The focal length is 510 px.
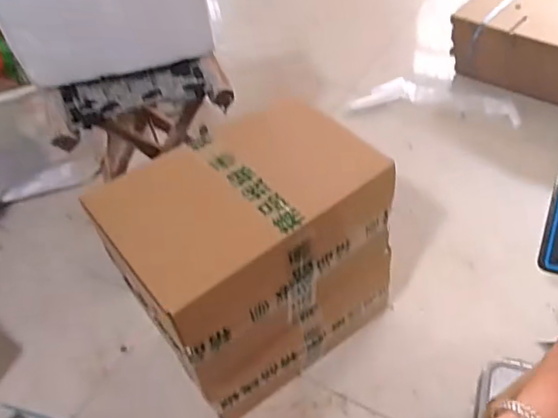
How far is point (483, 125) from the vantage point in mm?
1299

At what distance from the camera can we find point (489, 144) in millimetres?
1296

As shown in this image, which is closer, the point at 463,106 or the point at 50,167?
the point at 50,167

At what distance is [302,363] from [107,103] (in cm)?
53.1

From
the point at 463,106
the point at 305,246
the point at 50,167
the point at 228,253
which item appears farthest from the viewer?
the point at 463,106

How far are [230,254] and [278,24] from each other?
100.0 centimetres

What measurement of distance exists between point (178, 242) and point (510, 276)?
639mm

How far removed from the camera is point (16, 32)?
782 millimetres

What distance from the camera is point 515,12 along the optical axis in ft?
4.241

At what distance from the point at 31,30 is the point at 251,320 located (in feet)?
1.727

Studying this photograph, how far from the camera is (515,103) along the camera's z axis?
1.287 meters

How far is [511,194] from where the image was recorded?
1129 millimetres

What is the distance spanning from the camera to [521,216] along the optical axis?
107.1 centimetres

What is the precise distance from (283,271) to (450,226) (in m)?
0.557

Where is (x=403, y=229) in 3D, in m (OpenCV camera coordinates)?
(0.266, 0.044, 1.059)

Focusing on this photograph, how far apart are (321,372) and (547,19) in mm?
1072

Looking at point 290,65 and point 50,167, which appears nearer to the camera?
point 50,167

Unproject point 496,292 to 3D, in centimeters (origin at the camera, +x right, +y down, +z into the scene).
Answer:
(42.3, 16.2, 94.6)

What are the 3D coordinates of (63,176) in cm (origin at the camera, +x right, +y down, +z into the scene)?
(-45.5, -7.2, 119.3)

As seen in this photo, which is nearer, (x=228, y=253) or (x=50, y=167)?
(x=228, y=253)

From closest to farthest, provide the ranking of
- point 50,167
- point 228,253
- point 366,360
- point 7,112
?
point 228,253
point 366,360
point 7,112
point 50,167

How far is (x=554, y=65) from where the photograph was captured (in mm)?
1211

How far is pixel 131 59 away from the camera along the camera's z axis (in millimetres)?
879
